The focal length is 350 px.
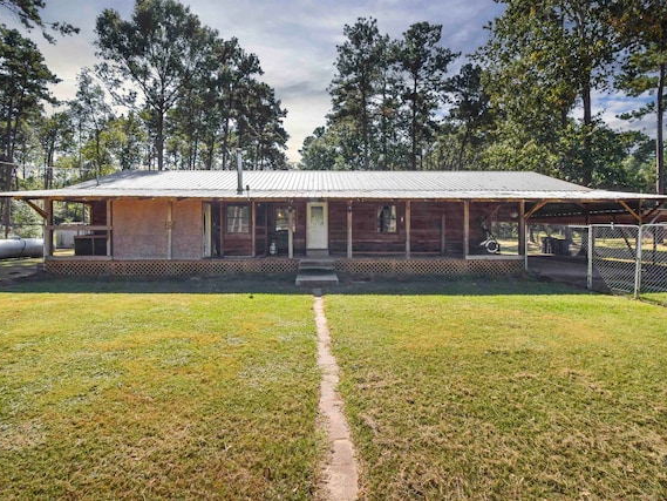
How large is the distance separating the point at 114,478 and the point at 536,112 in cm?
2622

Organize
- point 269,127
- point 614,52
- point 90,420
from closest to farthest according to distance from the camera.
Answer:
point 90,420, point 614,52, point 269,127

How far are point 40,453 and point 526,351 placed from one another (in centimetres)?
562

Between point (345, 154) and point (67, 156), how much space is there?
106ft

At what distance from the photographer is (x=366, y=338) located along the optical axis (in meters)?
5.58

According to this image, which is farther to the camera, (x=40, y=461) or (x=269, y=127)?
(x=269, y=127)

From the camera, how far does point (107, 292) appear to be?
924 centimetres

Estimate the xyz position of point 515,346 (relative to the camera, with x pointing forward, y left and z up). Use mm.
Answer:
(5283, -2672, -1419)

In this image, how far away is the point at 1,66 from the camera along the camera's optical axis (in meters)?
25.8

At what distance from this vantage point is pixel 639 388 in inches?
156

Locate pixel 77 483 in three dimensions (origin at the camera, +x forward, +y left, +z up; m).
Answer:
(2.43, 1.82, -1.66)

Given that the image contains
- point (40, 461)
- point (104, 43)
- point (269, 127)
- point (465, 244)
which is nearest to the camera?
point (40, 461)

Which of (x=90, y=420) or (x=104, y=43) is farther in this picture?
(x=104, y=43)

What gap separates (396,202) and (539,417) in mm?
11315

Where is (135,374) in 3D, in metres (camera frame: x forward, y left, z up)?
(4.10, 2.37, -1.48)

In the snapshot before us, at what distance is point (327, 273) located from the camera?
38.0 ft

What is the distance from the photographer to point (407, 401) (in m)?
3.63

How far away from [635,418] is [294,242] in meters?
12.4

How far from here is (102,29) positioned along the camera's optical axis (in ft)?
76.4

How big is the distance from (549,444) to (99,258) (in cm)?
1359

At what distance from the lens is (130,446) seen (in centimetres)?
285

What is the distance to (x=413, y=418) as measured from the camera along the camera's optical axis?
3.34 m

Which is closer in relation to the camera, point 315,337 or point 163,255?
point 315,337
